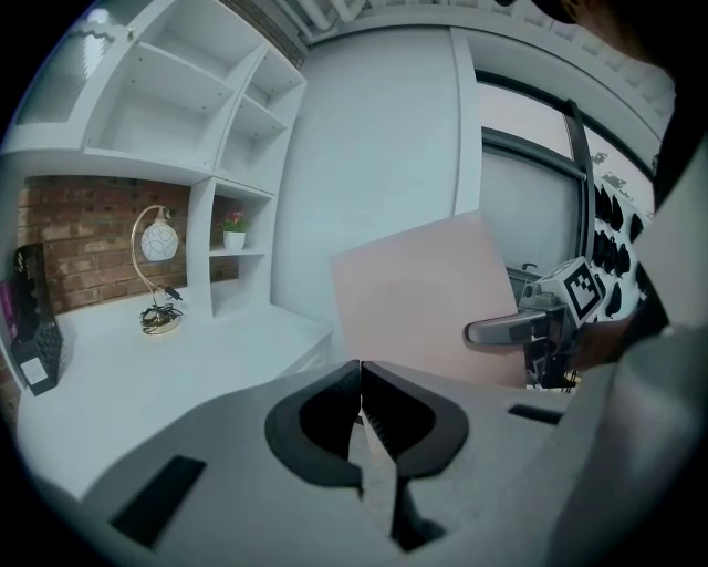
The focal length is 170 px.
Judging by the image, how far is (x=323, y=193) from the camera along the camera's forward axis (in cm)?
74.5

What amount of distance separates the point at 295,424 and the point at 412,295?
195 mm

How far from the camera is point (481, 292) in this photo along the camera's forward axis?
7.16 inches

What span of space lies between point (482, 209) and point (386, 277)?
0.969 metres

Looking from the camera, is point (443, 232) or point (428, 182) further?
point (428, 182)

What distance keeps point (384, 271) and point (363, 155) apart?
70.7 cm

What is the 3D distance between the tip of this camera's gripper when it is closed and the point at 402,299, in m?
0.121

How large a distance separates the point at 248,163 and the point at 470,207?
3.450 feet

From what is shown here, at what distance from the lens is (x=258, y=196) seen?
60.6cm

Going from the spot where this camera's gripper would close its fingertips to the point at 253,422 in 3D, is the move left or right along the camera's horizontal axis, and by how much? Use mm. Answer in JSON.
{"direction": "left", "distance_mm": 41}

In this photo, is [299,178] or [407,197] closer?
[407,197]

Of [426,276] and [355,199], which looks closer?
[426,276]

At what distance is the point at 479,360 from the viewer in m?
0.173

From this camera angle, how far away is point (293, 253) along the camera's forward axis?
849mm

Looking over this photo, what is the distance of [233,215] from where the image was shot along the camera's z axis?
0.535 metres

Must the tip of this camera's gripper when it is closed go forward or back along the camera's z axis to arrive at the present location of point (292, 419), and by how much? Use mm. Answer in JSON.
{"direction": "back", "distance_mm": 67}

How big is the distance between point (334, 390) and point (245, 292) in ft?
2.990

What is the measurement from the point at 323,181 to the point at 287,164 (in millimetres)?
289

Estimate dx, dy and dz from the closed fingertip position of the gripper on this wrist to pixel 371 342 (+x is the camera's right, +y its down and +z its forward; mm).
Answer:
(13, 31, 112)

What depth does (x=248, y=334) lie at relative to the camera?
0.486 m

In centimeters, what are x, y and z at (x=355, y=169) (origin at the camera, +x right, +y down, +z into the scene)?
(-0.1, -51.1, 67.8)

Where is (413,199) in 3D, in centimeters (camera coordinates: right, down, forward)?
(23.6, -33.8, 62.7)

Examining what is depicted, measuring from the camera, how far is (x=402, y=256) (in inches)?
8.74

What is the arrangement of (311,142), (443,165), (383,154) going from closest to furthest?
(443,165), (383,154), (311,142)

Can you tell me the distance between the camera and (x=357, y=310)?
23.5 centimetres

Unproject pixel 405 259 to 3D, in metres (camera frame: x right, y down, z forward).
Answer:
(0.067, -0.030, 0.220)

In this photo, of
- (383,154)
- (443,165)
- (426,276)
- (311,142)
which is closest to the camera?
(426,276)
